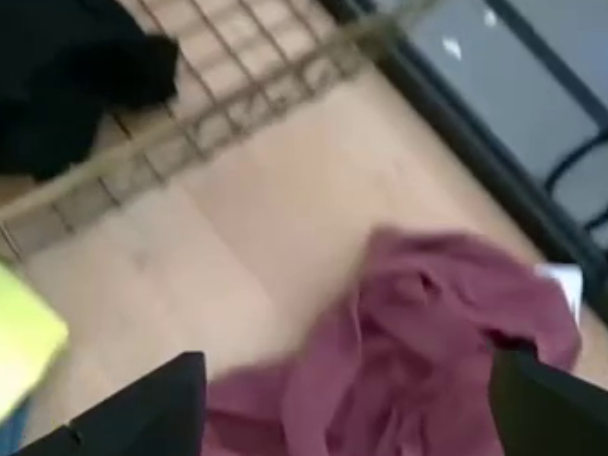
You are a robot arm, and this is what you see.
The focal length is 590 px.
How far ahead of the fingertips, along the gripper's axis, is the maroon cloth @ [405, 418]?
6.1 inches.
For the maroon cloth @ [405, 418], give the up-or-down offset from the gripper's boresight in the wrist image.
Down by 4.6 inches.
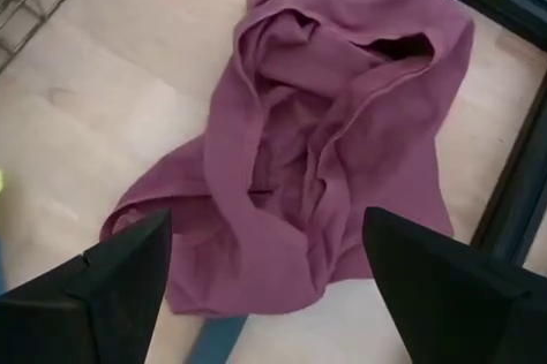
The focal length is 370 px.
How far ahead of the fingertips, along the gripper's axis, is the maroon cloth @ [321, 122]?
4.0 inches.
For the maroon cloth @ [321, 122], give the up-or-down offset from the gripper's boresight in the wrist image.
Up by 0.1 inches.
